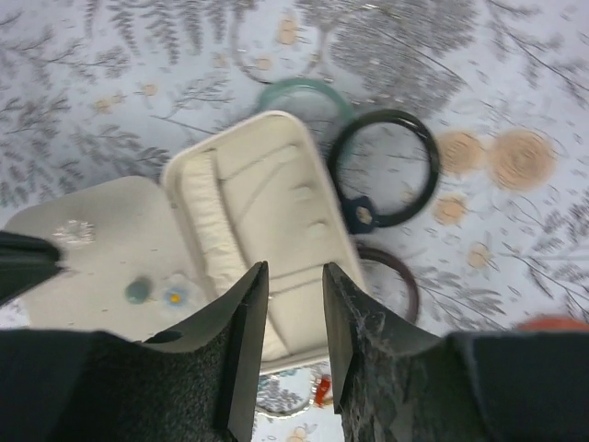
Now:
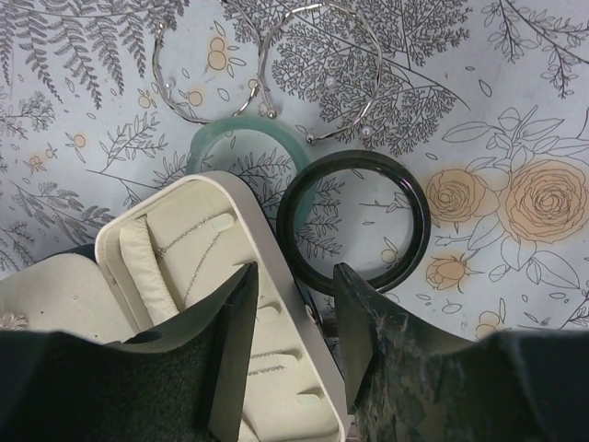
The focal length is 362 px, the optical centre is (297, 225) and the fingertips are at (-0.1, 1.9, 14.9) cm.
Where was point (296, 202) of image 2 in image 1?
[341, 150]
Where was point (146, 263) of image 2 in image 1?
[207, 191]
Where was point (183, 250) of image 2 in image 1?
[244, 180]
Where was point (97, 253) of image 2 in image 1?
[164, 179]
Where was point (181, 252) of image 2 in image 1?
[242, 182]
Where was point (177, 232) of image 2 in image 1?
[240, 164]
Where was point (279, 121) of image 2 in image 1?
[331, 86]
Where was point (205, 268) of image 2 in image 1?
[263, 195]
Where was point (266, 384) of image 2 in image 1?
[303, 297]
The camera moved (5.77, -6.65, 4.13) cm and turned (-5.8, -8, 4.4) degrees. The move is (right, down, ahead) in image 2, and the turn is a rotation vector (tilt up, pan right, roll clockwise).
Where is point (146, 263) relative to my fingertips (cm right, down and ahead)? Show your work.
Same point in image 1: (207, 191)
Lens distortion: small
Without the rotation = (207, 191) rotated by (5.8, 8, -4.4) degrees = (255, 160)
Shift in x = 255 - 146 = 109 px
Pixels from centre = 255 - 297 = -42 px
Depth = (focal length * move right - pixels from centre * move ahead) / shift = (362 * 5.77 - (-42) * 4.13) / 109 = (2088.74 - (-173.46)) / 109 = 2262.2 / 109 = 20.8 cm
Right of the camera = (x - centre x) * depth / focal length = (146 - 297) * 20.8 / 362 = -8.7 cm
Down from the camera = (y - centre y) * depth / focal length = (263 - 225) * 20.8 / 362 = 2.2 cm
Offset = (right, down, depth) - fingertips = (-8.7, 2.2, 20.8) - (-0.1, 1.9, 14.9) = (-8.6, 0.3, 5.9) cm
Would the fingertips close on that exact spot? no
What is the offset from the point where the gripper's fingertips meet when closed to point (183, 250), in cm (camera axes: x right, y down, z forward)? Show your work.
Same point in image 1: (244, 180)
Lens distortion: small
Without the rotation = (244, 180) rotated by (5.8, 8, -4.4) degrees = (290, 145)
Shift in x = 290 - 183 = 107 px
Pixels from centre = 290 - 297 = -7 px
Depth = (focal length * move right - pixels from centre * move ahead) / shift = (362 * 5.77 - (-7) * 4.13) / 107 = (2088.74 - (-28.91)) / 107 = 2117.65 / 107 = 19.8 cm
Right of the camera = (x - centre x) * depth / focal length = (183 - 297) * 19.8 / 362 = -6.2 cm
Down from the camera = (y - centre y) * depth / focal length = (250 - 225) * 19.8 / 362 = 1.4 cm
Offset = (right, down, depth) - fingertips = (-6.2, 1.4, 19.8) - (-0.1, 1.9, 14.9) = (-6.1, -0.5, 4.9) cm
Would the fingertips close on that exact spot? no
